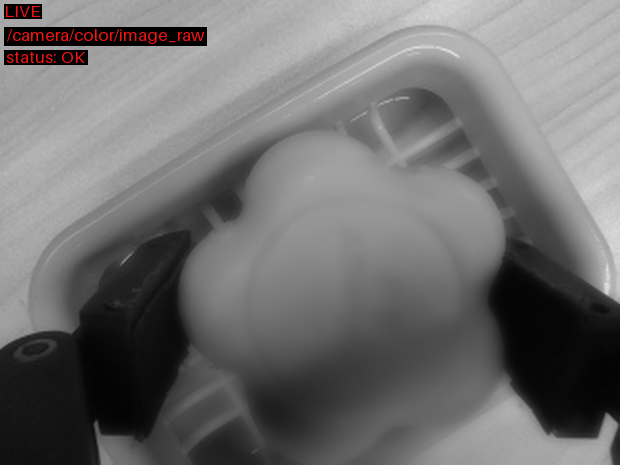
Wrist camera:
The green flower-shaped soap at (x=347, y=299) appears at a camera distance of 71 millimetres.
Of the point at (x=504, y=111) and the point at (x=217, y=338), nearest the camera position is the point at (x=217, y=338).
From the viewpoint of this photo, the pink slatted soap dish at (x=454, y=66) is 96 millimetres away.
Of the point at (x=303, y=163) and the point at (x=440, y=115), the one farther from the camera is the point at (x=440, y=115).
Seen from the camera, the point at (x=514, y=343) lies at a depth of 82 millimetres.
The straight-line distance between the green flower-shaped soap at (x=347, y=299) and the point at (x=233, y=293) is 19 millimetres.
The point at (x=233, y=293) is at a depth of 70 millimetres.
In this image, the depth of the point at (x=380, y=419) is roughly 75 millimetres.
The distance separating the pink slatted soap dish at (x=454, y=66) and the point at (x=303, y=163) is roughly 49 millimetres.
